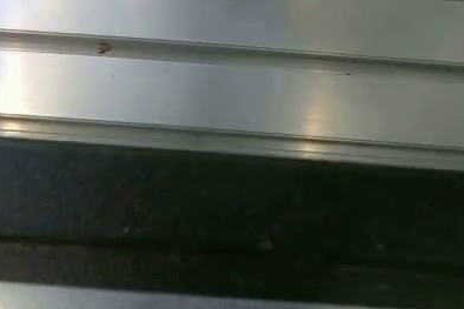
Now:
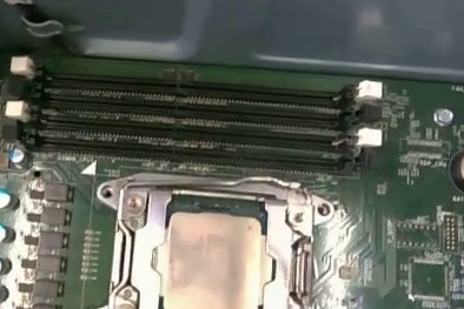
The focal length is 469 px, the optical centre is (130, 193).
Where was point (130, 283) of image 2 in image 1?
out of view
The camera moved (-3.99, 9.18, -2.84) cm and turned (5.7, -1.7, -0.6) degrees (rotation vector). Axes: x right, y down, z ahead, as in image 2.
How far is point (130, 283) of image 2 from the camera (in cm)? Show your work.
In image 1: out of view, so can't triangulate
Depth ≈ 19.6 cm
